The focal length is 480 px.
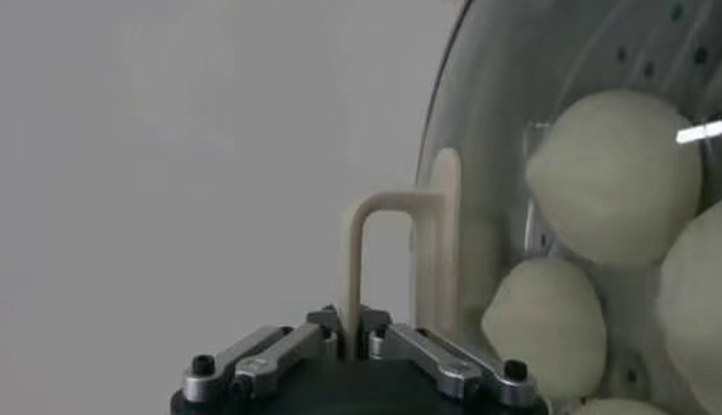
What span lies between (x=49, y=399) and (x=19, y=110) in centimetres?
29.9

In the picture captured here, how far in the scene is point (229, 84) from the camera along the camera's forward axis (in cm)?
50.3

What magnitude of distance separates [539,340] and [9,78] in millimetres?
551

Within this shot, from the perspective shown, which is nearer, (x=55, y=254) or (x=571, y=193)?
(x=571, y=193)

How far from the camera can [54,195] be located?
0.468 meters

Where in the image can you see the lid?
(542, 147)

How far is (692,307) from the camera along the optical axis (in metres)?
0.132

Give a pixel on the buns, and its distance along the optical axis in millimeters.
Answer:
[616,176], 178 millimeters

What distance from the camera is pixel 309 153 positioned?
506mm

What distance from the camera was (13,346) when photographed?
0.453 m

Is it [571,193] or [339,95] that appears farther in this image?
[339,95]

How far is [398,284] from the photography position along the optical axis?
516 millimetres

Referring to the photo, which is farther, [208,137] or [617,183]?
[208,137]

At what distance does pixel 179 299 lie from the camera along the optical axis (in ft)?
1.579

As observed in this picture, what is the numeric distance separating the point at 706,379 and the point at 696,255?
0.108 ft

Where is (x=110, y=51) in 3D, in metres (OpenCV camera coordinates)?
(-0.271, -0.169, 0.488)

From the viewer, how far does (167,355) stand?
475mm

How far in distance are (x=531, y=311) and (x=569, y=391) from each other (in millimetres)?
47

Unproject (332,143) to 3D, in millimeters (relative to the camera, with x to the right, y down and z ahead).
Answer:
(-32, -69, 509)
